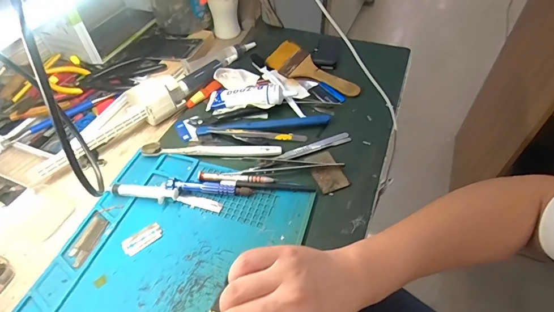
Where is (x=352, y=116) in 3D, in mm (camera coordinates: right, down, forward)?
(111, -58, 493)

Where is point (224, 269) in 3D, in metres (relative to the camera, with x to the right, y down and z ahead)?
(-0.055, 0.118, 0.352)

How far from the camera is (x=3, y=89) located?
512 mm

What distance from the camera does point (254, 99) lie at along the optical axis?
1.632ft

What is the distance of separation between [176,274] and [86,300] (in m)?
0.087

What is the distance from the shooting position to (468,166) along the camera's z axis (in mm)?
1442

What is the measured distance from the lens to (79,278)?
347mm

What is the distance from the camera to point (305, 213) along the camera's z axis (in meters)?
0.392

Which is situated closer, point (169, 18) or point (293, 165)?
point (293, 165)

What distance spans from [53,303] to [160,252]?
10.7 cm

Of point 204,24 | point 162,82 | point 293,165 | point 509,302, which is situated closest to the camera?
point 293,165

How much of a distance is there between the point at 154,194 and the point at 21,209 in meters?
0.159

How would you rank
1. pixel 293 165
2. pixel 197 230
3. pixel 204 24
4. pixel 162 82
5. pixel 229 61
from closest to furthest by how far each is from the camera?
pixel 197 230 < pixel 293 165 < pixel 162 82 < pixel 229 61 < pixel 204 24

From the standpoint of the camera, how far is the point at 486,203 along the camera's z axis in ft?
1.106

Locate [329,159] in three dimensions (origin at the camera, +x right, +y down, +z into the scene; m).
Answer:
(0.069, 0.005, 0.438)

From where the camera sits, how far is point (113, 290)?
1.113 feet

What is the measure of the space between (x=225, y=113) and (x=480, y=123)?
1145 millimetres

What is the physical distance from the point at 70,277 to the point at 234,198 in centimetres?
18.7

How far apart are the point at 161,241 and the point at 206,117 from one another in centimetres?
19.9

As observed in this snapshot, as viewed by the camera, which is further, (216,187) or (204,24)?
(204,24)

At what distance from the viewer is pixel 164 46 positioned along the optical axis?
0.597m

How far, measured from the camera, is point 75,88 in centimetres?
51.9

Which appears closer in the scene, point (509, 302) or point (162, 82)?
point (162, 82)
